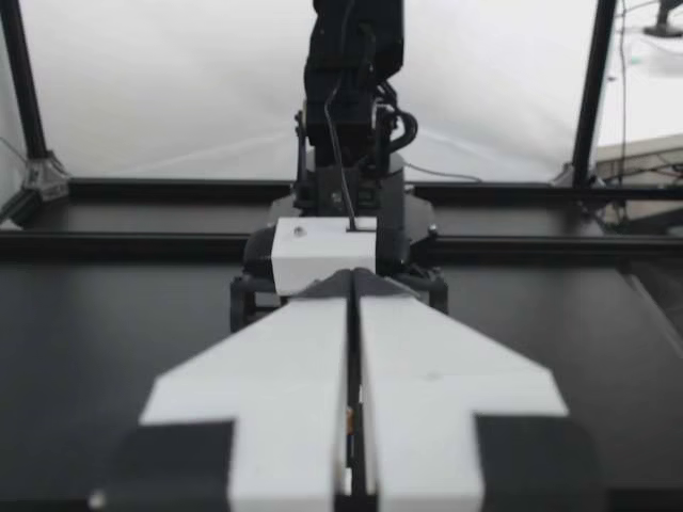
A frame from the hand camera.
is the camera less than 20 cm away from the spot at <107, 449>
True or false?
False.
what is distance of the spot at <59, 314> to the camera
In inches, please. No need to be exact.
25 in from the camera.
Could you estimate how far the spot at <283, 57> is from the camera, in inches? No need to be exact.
Around 34 in.
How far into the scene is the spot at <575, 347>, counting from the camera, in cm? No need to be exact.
59 cm from the camera.
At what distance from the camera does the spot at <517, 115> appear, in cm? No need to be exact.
Estimated at 89 cm.
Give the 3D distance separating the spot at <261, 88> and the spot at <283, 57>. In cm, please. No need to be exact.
I'd say 5 cm.
